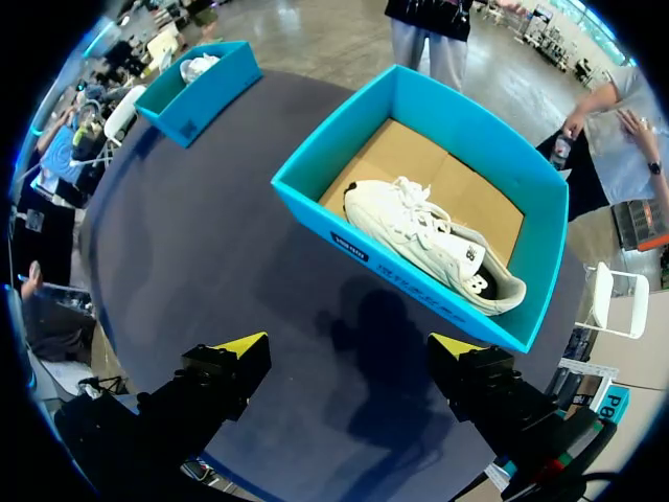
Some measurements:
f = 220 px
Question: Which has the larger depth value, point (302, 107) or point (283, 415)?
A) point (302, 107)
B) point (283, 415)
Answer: A

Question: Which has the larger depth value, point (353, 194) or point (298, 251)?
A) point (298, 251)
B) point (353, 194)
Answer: A

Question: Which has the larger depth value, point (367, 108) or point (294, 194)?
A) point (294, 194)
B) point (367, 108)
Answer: B

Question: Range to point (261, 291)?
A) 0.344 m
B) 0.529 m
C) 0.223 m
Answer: A

